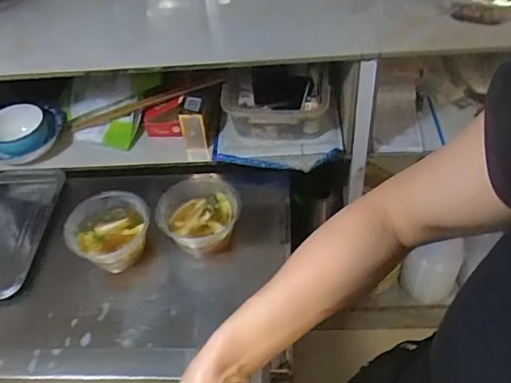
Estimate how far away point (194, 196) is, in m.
0.855
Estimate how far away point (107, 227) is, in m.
0.848
